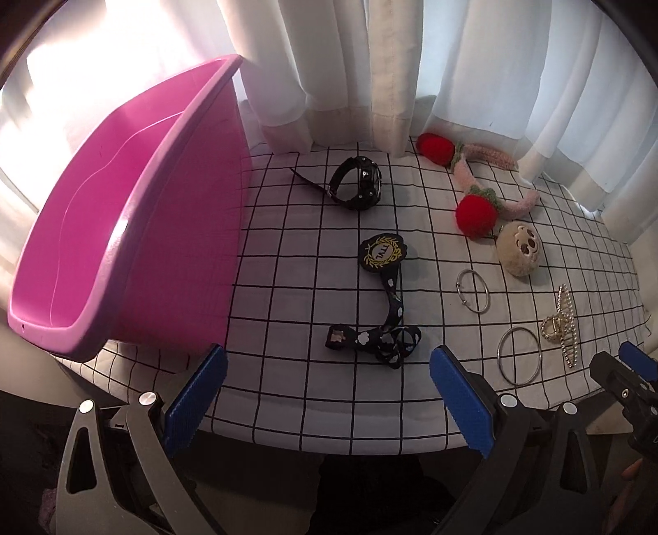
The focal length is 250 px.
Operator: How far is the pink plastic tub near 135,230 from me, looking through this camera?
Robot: About 3.8 in.
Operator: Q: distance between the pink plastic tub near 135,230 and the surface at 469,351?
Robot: About 11.9 in.
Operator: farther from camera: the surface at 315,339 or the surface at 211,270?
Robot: The surface at 315,339.
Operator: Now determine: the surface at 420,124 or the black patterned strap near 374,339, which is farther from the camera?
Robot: The surface at 420,124.
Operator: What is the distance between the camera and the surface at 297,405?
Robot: About 8.9 in.
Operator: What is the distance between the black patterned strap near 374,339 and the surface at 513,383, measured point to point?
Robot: About 7.1 in.
